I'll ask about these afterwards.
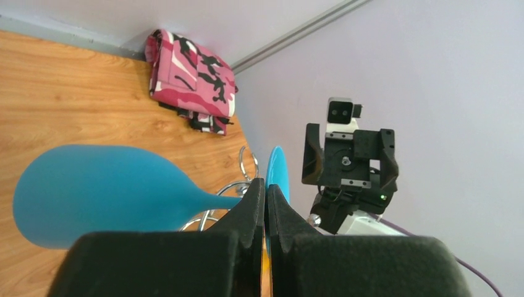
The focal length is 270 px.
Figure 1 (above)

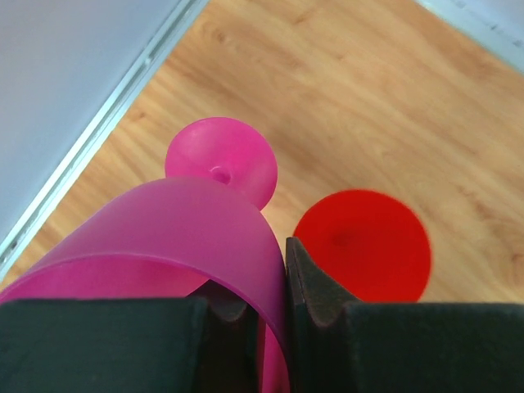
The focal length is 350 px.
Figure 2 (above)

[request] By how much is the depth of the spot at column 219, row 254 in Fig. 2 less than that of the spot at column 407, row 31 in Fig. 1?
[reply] 64.0cm.
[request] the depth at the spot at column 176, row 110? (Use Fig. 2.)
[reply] 39.3cm.
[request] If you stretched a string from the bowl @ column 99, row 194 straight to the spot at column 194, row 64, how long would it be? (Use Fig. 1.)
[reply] 52.1cm.
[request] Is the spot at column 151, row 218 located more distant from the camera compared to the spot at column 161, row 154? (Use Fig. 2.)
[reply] No.
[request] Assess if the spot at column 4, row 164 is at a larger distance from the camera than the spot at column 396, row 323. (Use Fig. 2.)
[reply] Yes.
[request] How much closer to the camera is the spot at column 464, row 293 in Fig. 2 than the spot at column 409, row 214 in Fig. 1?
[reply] 46.4cm.
